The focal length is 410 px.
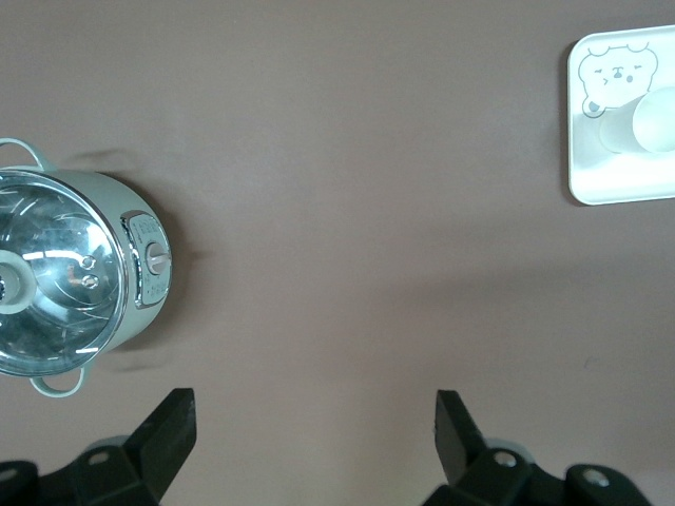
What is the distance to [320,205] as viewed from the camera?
22.71 inches

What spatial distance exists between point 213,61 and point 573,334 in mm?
640

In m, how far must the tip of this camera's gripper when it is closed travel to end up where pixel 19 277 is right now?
0.422

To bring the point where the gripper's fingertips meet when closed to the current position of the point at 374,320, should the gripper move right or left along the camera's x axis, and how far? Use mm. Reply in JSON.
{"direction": "right", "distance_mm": 60}

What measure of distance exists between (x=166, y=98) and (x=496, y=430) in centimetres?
68.2

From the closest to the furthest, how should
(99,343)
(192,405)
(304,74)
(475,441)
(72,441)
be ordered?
(475,441)
(192,405)
(99,343)
(304,74)
(72,441)

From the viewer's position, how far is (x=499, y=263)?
583 mm

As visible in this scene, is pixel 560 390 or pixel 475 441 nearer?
pixel 475 441

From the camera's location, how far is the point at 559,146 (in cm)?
55.7

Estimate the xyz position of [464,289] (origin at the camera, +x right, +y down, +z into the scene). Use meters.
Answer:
(0.178, 0.046, 0.589)

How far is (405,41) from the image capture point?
0.543 meters

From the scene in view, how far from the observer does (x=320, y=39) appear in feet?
1.787

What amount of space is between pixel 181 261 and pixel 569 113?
577 millimetres

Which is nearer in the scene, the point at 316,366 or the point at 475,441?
the point at 475,441

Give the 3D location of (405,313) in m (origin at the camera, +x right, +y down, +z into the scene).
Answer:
(0.094, 0.082, 0.596)

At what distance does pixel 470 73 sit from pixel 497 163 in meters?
0.127

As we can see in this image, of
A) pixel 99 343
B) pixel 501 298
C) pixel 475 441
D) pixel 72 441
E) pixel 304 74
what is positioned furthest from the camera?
pixel 72 441

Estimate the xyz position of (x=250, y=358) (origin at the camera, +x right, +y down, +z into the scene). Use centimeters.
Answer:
(-13.6, 15.2, 61.2)

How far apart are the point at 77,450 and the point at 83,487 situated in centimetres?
70.1

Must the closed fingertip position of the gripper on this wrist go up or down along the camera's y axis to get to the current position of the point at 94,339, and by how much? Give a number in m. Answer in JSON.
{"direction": "down", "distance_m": 0.038}

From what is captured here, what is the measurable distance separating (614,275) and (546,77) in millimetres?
294

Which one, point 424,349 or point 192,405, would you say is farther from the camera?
point 424,349

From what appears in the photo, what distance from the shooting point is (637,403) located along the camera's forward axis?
607mm

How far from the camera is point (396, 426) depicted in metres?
0.622

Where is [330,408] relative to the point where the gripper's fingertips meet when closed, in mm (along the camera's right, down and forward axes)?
(-5, 167, 456)

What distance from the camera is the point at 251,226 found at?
22.97 inches

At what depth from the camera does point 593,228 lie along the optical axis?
1.878ft
